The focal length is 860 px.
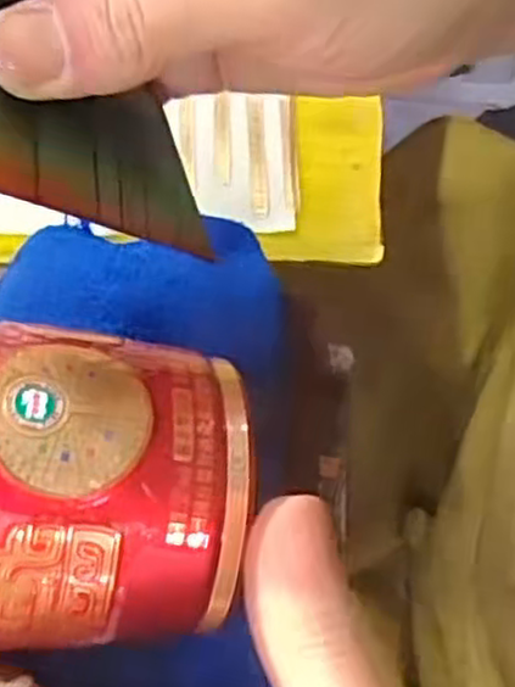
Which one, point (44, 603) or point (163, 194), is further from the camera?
point (163, 194)

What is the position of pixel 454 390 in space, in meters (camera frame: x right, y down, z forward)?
(0.094, 0.022, 0.419)

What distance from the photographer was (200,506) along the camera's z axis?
19.9 centimetres

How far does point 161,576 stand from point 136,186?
3.63 inches

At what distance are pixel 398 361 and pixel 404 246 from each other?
0.05 metres

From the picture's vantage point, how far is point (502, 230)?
0.42m

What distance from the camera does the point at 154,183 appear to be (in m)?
0.21

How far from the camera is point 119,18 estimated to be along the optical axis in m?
0.17

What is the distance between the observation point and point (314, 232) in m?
0.32

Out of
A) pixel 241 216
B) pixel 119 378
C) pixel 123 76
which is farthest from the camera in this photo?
pixel 241 216

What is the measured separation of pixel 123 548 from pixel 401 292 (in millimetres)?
238

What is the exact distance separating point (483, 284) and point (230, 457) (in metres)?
0.25

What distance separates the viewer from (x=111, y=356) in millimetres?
211

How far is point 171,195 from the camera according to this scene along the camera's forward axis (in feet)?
0.70

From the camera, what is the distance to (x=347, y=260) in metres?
0.32

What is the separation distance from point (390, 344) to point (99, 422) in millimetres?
225

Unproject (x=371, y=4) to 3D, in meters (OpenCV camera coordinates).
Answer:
(0.022, -0.065, 0.167)

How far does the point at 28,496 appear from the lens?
7.27 inches

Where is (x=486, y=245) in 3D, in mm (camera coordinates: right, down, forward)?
(108, -47, 417)

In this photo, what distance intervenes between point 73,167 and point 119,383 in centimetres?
5.1

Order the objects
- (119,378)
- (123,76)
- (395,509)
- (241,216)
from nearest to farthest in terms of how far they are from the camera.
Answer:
1. (123,76)
2. (119,378)
3. (241,216)
4. (395,509)

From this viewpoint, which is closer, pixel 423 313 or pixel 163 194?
pixel 163 194

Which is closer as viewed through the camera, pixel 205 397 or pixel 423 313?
pixel 205 397
